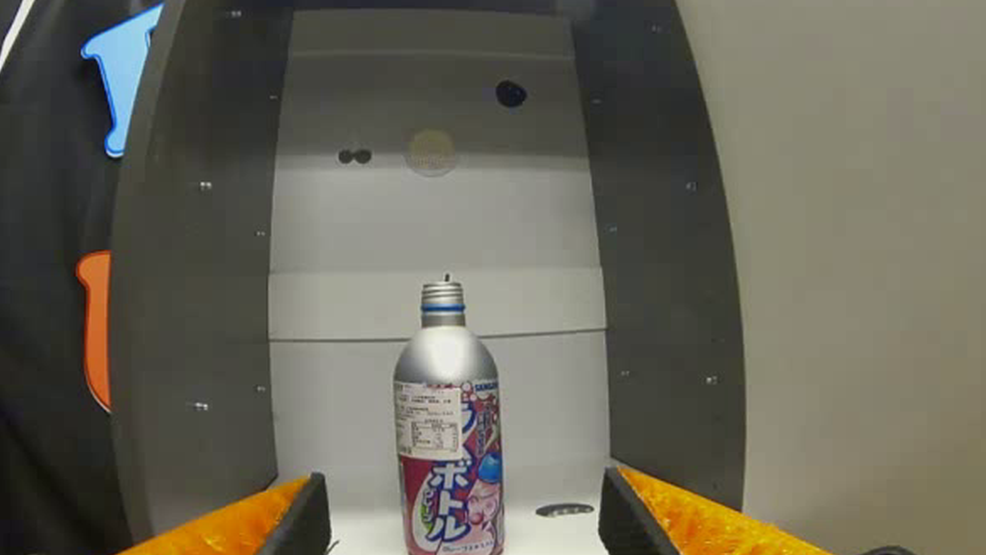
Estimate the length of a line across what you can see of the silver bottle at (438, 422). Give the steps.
True span ~ 5.9 cm
Endpoints: (393, 425), (501, 419)
Span in the image = sqrt((501 - 393)**2 + (425 - 419)**2) = 108 px
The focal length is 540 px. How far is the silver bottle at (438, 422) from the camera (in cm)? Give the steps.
Depth = focal length * true span / span in the image = 540 * 5.9 / 108 = 29.5 cm
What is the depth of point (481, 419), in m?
0.28
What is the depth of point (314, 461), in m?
0.47
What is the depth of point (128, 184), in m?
0.23
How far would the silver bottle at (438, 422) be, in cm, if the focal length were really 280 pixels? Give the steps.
Depth = focal length * true span / span in the image = 280 * 5.9 / 108 = 15.3 cm
